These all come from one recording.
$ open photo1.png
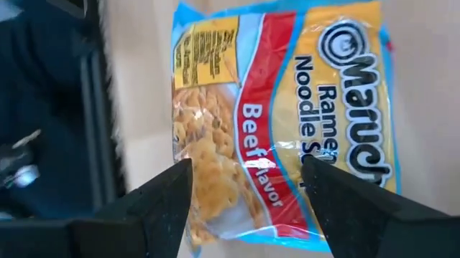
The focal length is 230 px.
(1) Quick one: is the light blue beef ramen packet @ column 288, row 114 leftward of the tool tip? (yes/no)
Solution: no
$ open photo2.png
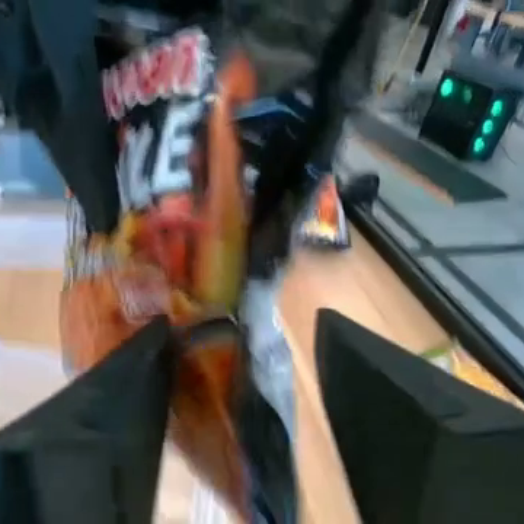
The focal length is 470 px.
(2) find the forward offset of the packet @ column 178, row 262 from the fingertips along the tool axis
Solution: 5 mm
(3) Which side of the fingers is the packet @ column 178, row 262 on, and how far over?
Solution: left 14 mm
